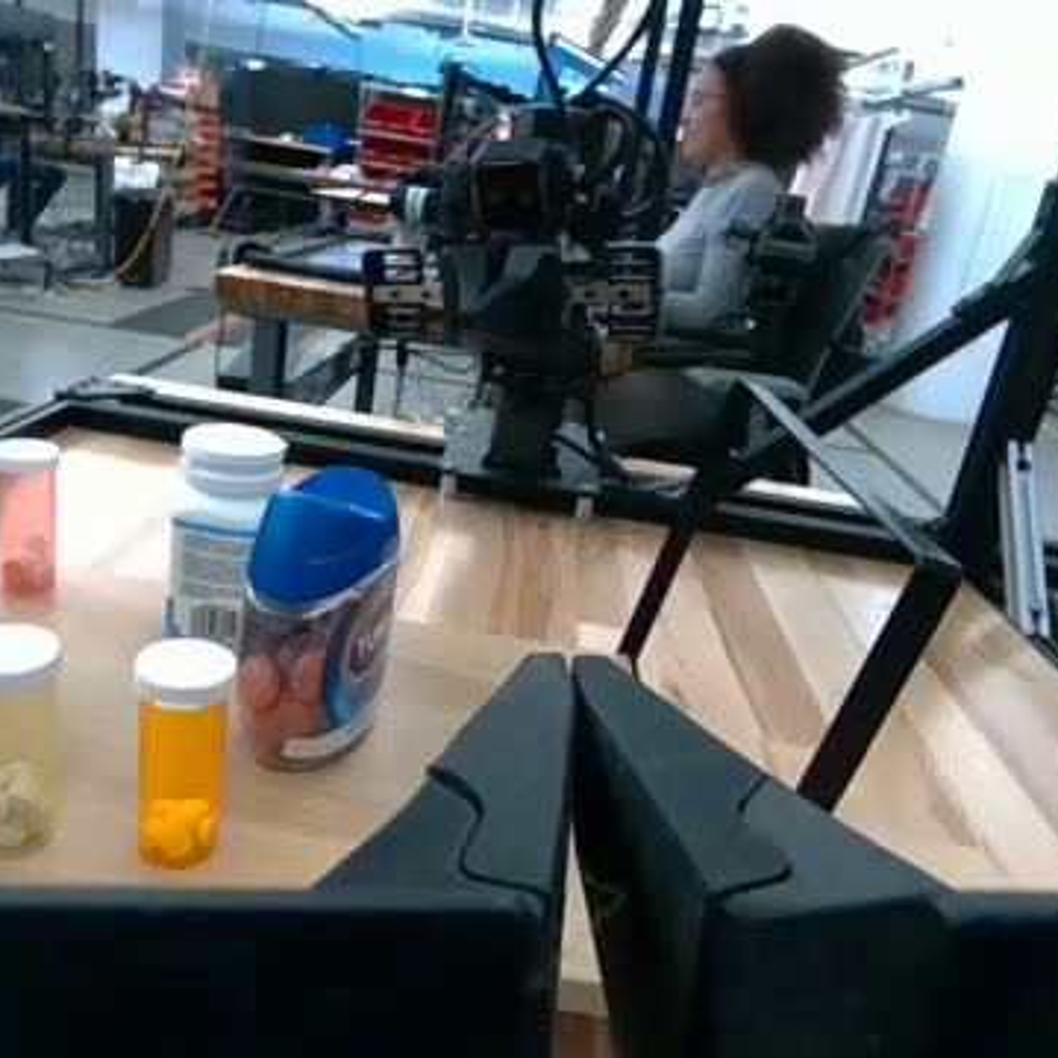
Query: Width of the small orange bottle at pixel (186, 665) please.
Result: 2.2 cm
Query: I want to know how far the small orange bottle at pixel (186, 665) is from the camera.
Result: 25.6 cm
